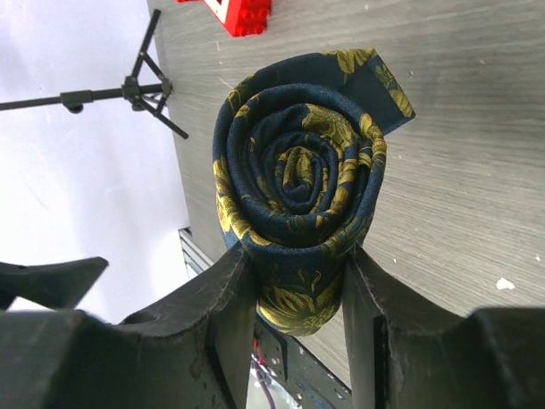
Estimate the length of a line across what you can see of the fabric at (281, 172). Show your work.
True span ~ 5.7 cm
Edge pixels: (212, 145), (374, 208)
Span in pixels = sqrt((374 - 212)**2 + (208 - 145)**2) = 174 px
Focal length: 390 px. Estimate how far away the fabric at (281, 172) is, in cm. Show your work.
Depth = focal length * true span / span in pixels = 390 * 5.7 / 174 = 12.8 cm
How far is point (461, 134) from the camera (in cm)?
20.9
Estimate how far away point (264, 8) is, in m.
0.322
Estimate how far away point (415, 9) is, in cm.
21.1
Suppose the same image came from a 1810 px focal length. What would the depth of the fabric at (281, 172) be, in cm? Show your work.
Depth = focal length * true span / span in pixels = 1810 * 5.7 / 174 = 59.3 cm
